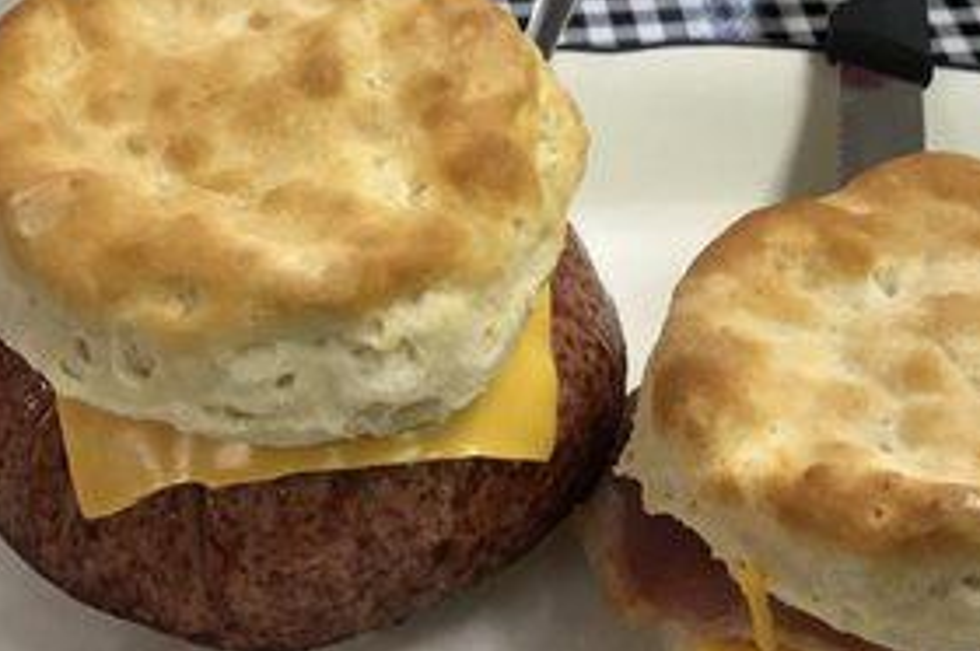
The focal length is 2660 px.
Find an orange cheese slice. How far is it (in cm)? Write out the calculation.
Position in the image: (229, 463)
Edge pixels: (68, 470), (558, 400)
Size in pixels = √((558 − 68)² + (470 − 400)²) = 495 px
Actual size ≈ 8.4 cm
Depth = focal length × actual size / size in pixels = 2660 × 8.4 / 495 = 45.1 cm
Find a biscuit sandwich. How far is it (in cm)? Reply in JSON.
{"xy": [964, 505], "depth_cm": 40.8}
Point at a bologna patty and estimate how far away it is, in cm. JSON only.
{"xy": [285, 523], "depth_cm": 45.5}
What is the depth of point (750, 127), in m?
0.568
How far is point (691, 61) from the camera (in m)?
0.571
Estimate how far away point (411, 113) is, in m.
0.458
